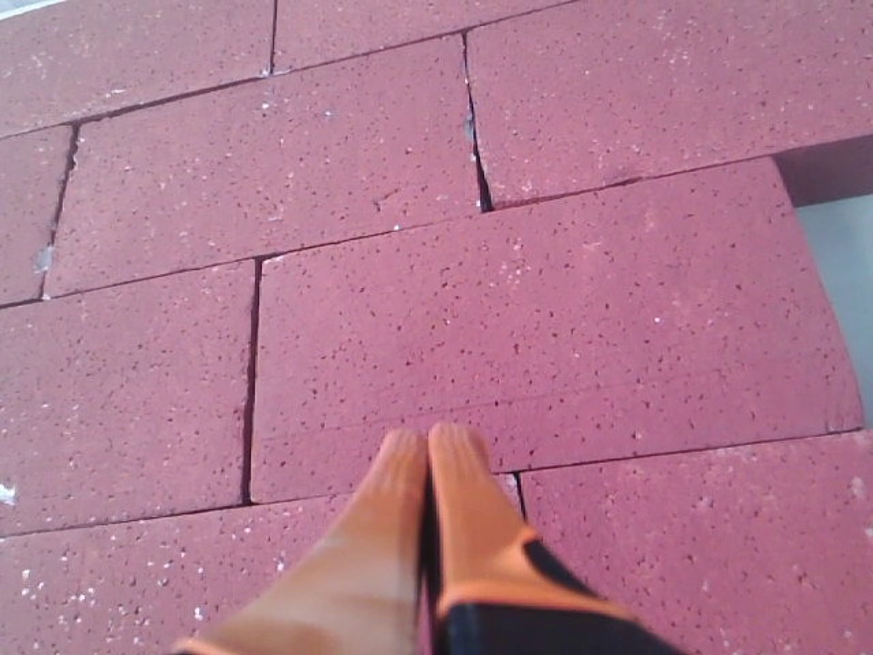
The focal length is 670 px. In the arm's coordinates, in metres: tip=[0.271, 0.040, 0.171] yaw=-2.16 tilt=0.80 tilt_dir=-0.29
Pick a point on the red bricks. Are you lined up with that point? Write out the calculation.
Red bricks: at (532, 329)
Spot straight below the gripper: (537, 531)
Offset right in the image ≈ 0.002 m
Offset up in the image ≈ 0.080 m
Image right, in the arm's axes = (cos(yaw), sin(yaw)) = (cos(-2.16), sin(-2.16)) = (-0.556, -0.831)
Image up, in the arm's axes = (-sin(yaw), cos(yaw)) = (0.831, -0.556)
Move = offset right × image right + offset up × image up = 0.002 × (-0.556, -0.831) + 0.080 × (0.831, -0.556) = (0.065, -0.046) m
Target = tip + move = (0.271, 0.040) + (0.065, -0.046) = (0.336, -0.006) m
Distance to move = √(0.065² + (-0.046)²) = 0.080 m
Lined up (within 0.02 m)? 0.080 ≥ 0.02, so no
